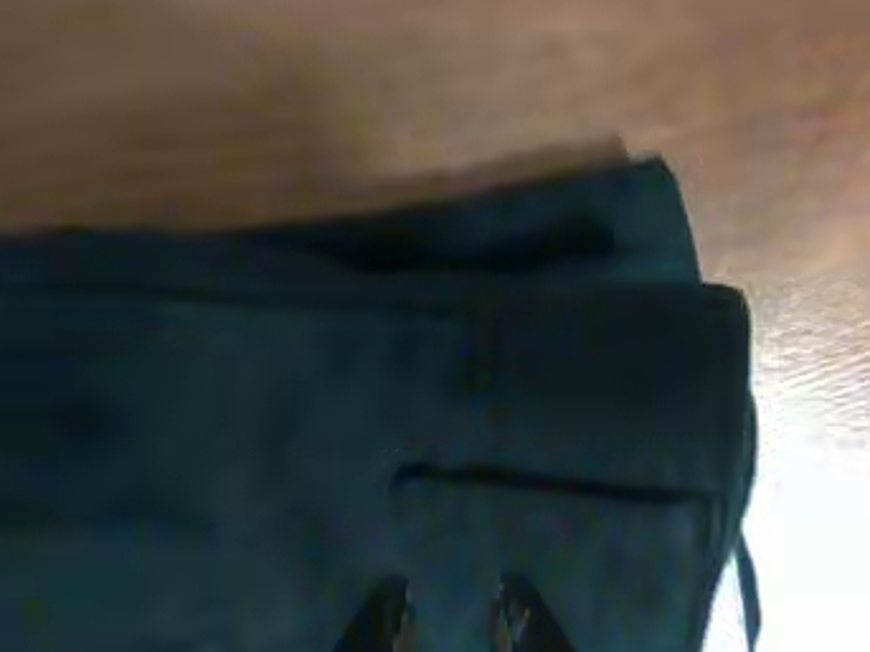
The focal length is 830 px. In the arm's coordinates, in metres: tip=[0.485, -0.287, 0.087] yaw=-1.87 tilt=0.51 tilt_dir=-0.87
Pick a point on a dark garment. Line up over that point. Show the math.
Dark garment: at (57, 462)
Where the gripper would land: (335, 463)
Error right in the picture ≈ -0.057 m
Error up in the picture ≈ 0.003 m
Picture right, in the arm's axes = (cos(yaw), sin(yaw)) = (cos(-1.87), sin(-1.87)) = (-0.295, -0.956)
Picture up, in the arm's axes = (-sin(yaw), cos(yaw)) = (0.956, -0.295)
Move = error right * picture right + error up * picture up = -0.057 * (-0.295, -0.956) + 0.003 * (0.956, -0.295) = (0.020, 0.054) m
New position = tip + move = (0.485, -0.287) + (0.020, 0.054) = (0.505, -0.233) m
Length of the move = sqrt(0.020^2 + 0.054^2) = 0.058 m
Lined up before moving (within 0.02 m)? 0.058 >= 0.02, so no
